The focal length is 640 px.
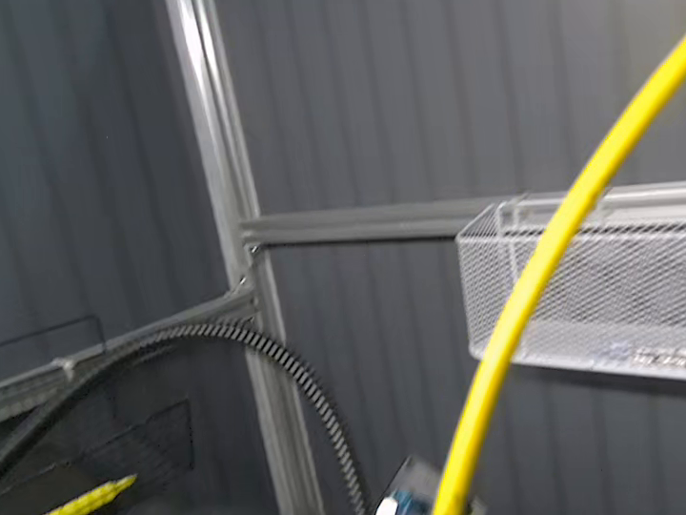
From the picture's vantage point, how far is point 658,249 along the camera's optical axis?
0.440 m

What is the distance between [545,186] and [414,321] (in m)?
0.242

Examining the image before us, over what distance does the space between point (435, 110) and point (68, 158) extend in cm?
42.2

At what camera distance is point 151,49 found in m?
0.860

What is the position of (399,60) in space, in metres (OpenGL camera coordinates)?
(0.065, 0.201, -0.710)

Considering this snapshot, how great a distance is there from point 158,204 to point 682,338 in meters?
0.646

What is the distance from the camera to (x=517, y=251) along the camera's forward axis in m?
0.517

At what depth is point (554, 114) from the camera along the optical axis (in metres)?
0.602

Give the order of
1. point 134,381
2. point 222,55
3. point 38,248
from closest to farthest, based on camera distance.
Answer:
point 38,248 → point 134,381 → point 222,55

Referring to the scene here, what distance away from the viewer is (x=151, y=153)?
85.4 cm

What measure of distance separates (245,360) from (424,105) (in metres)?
0.450

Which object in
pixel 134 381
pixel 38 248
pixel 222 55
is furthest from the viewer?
pixel 222 55

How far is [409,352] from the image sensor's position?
2.649 feet

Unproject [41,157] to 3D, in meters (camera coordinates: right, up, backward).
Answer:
(-0.327, 0.101, -0.757)

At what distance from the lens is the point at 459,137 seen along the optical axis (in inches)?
26.82

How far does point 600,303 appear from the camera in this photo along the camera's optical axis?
1.580 ft

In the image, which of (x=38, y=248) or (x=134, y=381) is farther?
(x=134, y=381)

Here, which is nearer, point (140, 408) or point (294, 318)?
point (140, 408)

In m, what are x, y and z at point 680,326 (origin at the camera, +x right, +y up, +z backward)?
(0.250, -0.048, -0.447)

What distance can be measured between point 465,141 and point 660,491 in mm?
398

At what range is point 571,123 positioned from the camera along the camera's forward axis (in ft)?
1.947

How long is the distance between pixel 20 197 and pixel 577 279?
590 mm
